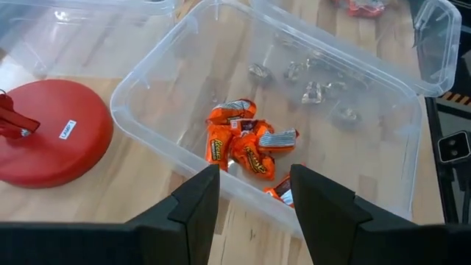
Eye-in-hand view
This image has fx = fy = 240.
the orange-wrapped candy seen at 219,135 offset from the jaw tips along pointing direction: 22 centimetres.
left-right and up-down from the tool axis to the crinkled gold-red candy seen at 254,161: 1 centimetre right, 8 centimetres down.
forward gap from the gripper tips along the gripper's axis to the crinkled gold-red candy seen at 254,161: 19 centimetres.
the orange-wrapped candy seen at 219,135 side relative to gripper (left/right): Left.
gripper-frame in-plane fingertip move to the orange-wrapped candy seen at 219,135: It's 4 centimetres left and 6 centimetres down.
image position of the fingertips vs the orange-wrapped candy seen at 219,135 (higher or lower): Lower.
